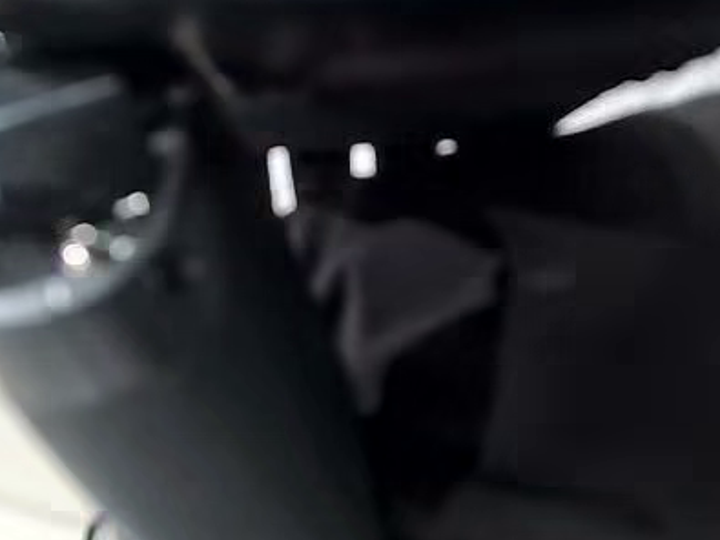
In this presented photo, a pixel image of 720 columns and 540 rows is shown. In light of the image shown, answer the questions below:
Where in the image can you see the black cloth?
[675,327]

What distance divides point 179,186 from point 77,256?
1.6 centimetres

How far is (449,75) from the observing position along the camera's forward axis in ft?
0.23

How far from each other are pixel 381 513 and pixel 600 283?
60 millimetres

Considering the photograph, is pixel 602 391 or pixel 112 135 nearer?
pixel 112 135

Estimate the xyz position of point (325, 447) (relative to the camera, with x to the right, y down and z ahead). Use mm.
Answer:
(-6, 30, 97)

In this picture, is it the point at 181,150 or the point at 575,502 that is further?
the point at 575,502

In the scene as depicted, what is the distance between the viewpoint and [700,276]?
0.10m

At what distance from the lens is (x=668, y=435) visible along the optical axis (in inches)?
3.89

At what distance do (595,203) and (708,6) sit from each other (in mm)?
49

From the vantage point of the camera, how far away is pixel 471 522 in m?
0.10

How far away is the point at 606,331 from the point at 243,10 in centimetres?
8.4

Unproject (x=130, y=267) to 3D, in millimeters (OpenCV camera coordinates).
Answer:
(-28, 0, 70)

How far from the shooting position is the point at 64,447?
0.09 meters

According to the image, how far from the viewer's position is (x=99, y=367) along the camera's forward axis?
75 mm

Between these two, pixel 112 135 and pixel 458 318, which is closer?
pixel 112 135

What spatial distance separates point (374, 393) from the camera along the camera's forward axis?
10.8cm

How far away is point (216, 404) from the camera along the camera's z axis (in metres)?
0.08
